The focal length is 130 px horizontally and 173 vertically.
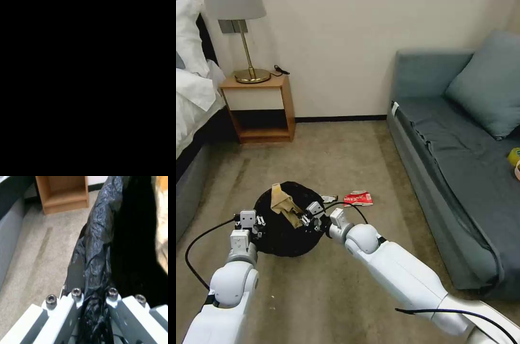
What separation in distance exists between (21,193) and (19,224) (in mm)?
173

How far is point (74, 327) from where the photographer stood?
9.6 cm

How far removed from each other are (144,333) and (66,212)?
1.092 m

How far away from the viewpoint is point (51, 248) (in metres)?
0.774

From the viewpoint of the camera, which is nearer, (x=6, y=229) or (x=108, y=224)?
(x=108, y=224)

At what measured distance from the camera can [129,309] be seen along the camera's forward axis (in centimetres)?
7.8

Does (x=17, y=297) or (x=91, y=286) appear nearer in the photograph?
(x=91, y=286)

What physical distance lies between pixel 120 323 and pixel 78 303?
3.2cm

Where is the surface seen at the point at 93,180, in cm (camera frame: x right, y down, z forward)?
(9.1, -60.3, 128.8)

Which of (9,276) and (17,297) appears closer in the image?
(17,297)

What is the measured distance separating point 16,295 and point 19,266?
0.173 metres

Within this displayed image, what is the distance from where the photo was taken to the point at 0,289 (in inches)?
23.38

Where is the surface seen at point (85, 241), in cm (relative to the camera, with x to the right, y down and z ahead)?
(0.2, -1.3, 12.3)

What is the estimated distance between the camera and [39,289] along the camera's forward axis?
0.574 metres

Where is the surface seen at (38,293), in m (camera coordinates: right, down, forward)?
(-0.212, 0.115, 0.564)

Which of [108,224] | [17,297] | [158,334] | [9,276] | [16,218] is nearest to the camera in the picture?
[158,334]

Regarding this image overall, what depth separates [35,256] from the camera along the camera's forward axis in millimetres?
745

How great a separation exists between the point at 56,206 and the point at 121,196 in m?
1.034

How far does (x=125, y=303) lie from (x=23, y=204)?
4.567 feet

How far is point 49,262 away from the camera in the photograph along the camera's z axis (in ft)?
2.273

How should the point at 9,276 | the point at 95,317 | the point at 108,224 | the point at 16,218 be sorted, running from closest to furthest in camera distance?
the point at 95,317, the point at 108,224, the point at 9,276, the point at 16,218

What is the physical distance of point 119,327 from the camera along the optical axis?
92mm

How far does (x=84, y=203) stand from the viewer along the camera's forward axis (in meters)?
1.069
